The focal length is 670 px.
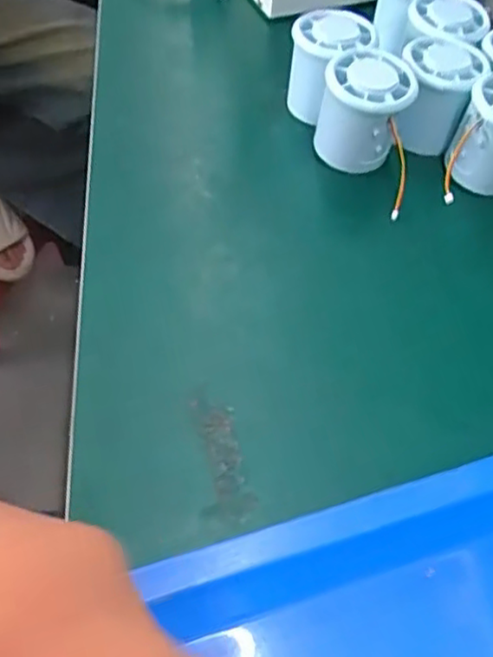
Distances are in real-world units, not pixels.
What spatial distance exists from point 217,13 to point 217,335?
1.202 ft

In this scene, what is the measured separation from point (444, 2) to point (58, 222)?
2.514 feet

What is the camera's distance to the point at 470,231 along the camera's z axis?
43.9 cm

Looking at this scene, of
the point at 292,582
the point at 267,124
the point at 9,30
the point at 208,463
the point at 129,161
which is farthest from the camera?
the point at 9,30

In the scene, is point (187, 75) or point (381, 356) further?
point (187, 75)

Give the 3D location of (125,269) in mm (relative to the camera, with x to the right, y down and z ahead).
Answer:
(-70, -34, 388)

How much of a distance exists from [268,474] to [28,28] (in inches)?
29.98

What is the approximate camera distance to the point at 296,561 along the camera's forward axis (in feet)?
0.849

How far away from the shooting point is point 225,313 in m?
0.383

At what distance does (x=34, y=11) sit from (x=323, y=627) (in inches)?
34.07

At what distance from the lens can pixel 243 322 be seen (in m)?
0.380

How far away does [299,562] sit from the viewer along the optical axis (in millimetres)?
260

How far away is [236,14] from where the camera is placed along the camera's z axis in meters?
0.600

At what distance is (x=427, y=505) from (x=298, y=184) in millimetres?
252

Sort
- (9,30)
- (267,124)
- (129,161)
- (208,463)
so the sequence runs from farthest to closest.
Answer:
(9,30)
(267,124)
(129,161)
(208,463)

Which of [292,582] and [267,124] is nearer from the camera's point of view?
[292,582]

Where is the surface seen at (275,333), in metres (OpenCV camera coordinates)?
(0.016, 0.003, 0.377)

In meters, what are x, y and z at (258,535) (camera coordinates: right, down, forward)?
(0.005, 0.081, 0.260)

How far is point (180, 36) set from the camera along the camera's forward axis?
575 mm

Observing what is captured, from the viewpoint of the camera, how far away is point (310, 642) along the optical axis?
0.272 metres

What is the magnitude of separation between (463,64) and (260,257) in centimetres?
19.1

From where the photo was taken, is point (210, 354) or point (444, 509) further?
point (210, 354)

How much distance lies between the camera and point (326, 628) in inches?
10.77
